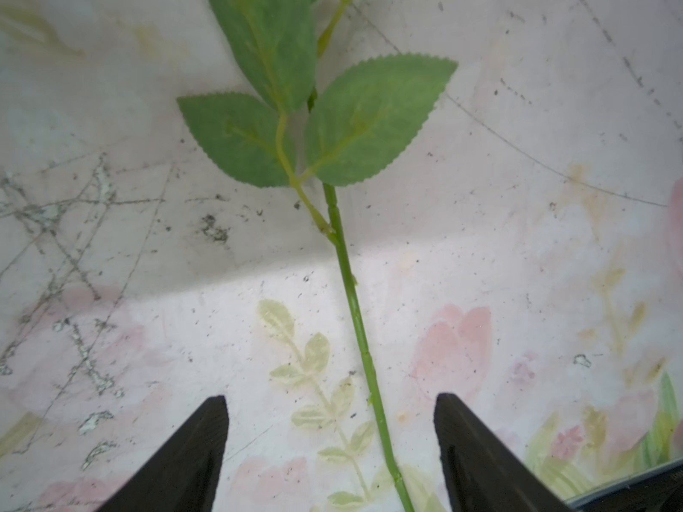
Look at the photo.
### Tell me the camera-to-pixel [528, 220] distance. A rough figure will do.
About 17cm

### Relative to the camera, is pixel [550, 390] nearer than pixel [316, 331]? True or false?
False

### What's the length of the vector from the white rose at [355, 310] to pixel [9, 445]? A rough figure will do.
About 18cm

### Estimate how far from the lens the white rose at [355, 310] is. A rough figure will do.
About 16cm

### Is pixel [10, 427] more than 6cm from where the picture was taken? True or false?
True

